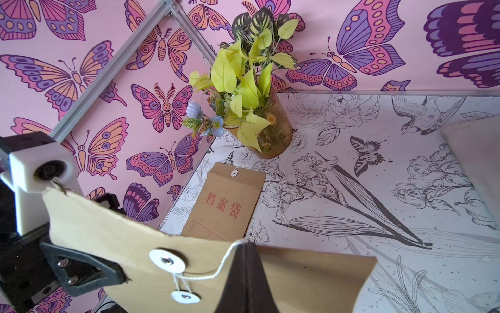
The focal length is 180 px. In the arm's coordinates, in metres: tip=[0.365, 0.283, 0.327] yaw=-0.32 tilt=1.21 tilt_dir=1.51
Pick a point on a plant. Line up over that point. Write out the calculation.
Plant: pixel (243, 89)
Spot straight below the gripper: (347, 287)
Gap right in the picture: about -0.081 m
Gap up in the picture: about 0.345 m
Picture right, in the arm's axes = (cos(yaw), sin(yaw)) = (cos(-0.32), sin(-0.32)) = (0.949, -0.315)
Picture up, in the arm's axes = (-sin(yaw), cos(yaw)) = (0.315, 0.949)
Move = gap right * picture right + gap up * picture up = -0.081 * (0.949, -0.315) + 0.345 * (0.315, 0.949) = (0.032, 0.353) m
Goal = tip + move = (0.365, 0.283) + (0.032, 0.353) = (0.397, 0.636) m
Distance to move = sqrt(0.032^2 + 0.353^2) = 0.354 m
Lined up already (within 0.02 m)? 0.354 >= 0.02, so no
